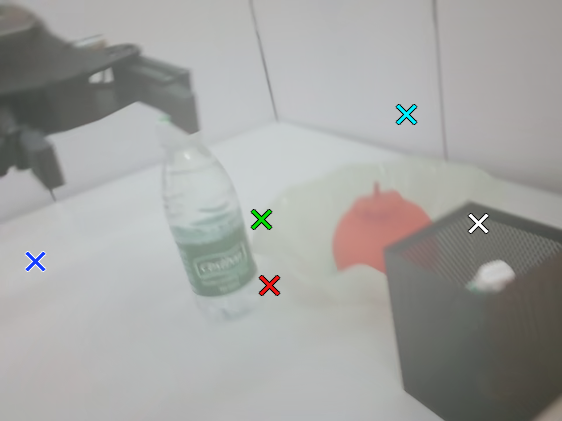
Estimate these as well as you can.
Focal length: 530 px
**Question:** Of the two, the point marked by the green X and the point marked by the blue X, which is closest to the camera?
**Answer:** point marked by the green X

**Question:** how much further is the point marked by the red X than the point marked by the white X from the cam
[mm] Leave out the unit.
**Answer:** 167

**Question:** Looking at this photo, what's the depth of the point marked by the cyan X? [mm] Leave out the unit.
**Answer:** 699

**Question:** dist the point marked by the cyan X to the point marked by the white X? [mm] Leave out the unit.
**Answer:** 397

